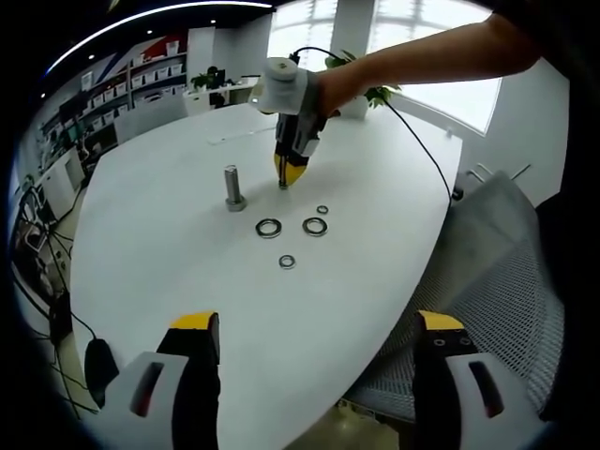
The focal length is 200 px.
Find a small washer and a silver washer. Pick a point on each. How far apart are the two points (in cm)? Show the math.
Small washer: at (263, 222), depth ≈ 26.7 cm
Silver washer: at (286, 262), depth ≈ 22.6 cm
Gap in the image plane ≈ 5.9 cm
Depth gap = 26.7 − 22.6 = 4.1 cm
Straight-line distance = √(gap in the image plane² + depth gap²) = √(5.9² + 4.1²) = 7.2 cm
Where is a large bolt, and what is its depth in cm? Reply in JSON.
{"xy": [236, 202], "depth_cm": 27.5}
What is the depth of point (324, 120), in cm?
23.6
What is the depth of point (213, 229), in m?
0.25
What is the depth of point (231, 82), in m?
2.59
